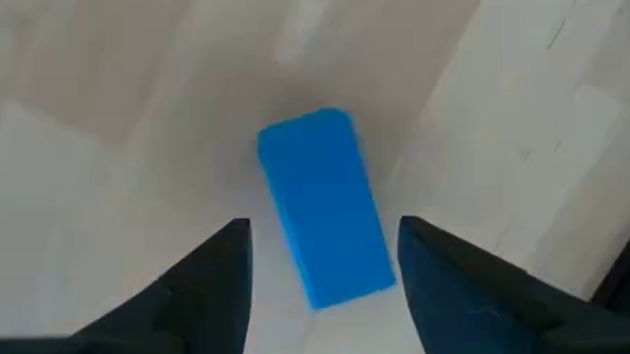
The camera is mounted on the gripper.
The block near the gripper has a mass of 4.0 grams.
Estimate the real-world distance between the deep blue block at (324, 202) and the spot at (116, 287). Approximately 96 mm
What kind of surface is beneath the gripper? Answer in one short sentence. It is a pale, wood-look surface.
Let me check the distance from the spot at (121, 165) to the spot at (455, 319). Approximately 134 mm
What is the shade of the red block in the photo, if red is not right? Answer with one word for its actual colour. Blue
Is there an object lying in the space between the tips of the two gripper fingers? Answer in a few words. Yes, there is.
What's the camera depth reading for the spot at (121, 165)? Approximately 168 mm
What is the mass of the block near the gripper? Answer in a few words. 4.0 grams
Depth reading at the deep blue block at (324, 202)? Approximately 148 mm
